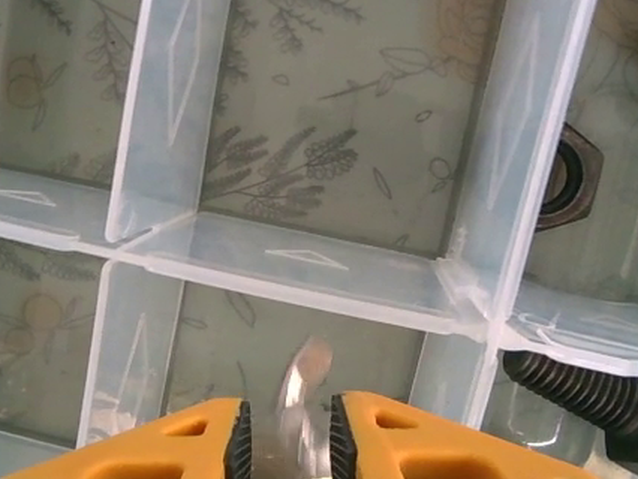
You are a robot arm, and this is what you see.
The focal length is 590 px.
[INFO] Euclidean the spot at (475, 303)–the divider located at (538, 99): 3.6 centimetres
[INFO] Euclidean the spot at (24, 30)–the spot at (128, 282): 8.7 centimetres
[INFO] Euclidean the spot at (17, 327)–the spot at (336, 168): 9.9 centimetres
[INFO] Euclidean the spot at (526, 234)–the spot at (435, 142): 5.9 centimetres
